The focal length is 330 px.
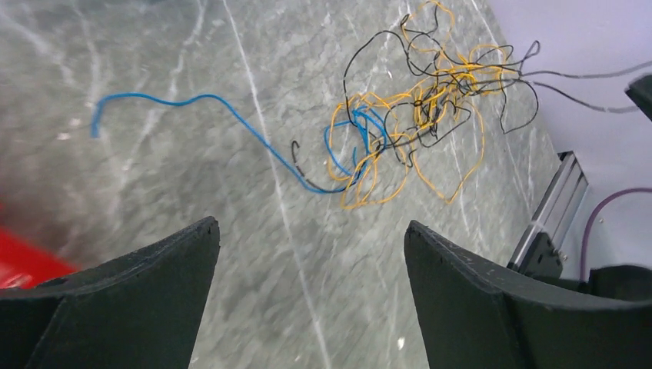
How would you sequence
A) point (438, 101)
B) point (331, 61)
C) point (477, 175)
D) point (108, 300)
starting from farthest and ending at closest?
1. point (477, 175)
2. point (438, 101)
3. point (331, 61)
4. point (108, 300)

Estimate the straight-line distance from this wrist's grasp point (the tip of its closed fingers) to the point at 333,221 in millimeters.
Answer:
135

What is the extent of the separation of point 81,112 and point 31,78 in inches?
1.12

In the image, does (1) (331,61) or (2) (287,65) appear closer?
(2) (287,65)

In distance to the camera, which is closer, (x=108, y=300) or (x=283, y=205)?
(x=108, y=300)

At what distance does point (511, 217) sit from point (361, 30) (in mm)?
307

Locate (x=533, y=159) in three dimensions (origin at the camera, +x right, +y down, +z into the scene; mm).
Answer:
(308, -40, 488)

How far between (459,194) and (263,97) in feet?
0.82

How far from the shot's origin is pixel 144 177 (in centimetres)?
21.1

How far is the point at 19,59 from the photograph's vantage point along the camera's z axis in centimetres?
18.4

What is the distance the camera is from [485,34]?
45.9cm

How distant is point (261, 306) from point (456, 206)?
24.6 centimetres

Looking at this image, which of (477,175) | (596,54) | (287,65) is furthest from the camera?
(596,54)

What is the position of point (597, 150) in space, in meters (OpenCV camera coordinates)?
(0.442, -0.059, 0.533)

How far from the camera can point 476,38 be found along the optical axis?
445mm

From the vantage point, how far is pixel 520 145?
1.548 ft

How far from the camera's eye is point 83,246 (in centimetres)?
18.9

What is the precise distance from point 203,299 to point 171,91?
0.516ft

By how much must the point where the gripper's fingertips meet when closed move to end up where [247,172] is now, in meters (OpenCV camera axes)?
(-0.052, -0.028, 0.099)

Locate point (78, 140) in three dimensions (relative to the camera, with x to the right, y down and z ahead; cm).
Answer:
(-14.6, -2.7, 19.4)

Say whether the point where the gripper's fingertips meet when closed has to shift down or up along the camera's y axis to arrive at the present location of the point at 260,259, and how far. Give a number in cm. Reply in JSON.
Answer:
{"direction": "down", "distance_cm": 3.6}

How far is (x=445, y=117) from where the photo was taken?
0.39 m

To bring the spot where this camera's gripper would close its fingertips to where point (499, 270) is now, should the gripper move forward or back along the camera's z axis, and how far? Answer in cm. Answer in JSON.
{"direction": "back", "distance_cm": 6.1}

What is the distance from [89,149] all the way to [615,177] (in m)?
0.71

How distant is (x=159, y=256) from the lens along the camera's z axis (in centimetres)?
9.6

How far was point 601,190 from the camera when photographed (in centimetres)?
57.0
